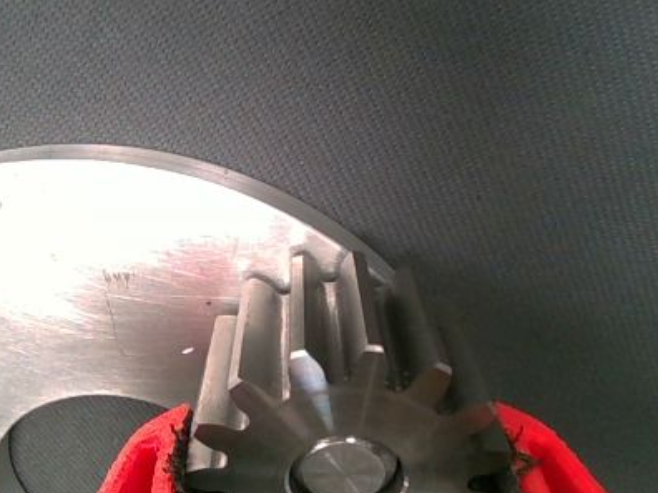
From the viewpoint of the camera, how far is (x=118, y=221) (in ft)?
0.29

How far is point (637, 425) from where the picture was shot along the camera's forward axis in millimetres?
118

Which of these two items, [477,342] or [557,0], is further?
[477,342]

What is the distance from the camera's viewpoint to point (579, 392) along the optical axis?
114 millimetres

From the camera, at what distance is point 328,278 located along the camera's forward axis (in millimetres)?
94

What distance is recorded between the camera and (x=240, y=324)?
8.5cm

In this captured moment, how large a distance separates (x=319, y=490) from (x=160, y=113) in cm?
5.6

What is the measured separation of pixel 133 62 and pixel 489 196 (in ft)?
0.18

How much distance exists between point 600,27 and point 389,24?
2.7cm

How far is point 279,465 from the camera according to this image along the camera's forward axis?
80 mm

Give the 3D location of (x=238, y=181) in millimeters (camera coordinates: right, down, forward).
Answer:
(-13, -9, 91)

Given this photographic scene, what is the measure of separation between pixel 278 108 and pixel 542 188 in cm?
4.0

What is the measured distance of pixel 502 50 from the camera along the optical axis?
0.09 m

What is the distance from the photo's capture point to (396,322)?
88 mm

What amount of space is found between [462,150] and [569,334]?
0.04 metres

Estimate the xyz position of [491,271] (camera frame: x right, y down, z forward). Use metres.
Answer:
(0.025, 0.004, 0.102)

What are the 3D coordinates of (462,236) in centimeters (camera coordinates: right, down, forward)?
(2.0, -0.1, 10.0)

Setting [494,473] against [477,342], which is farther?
[477,342]

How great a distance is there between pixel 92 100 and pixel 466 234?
5.8 centimetres

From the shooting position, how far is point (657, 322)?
108 millimetres
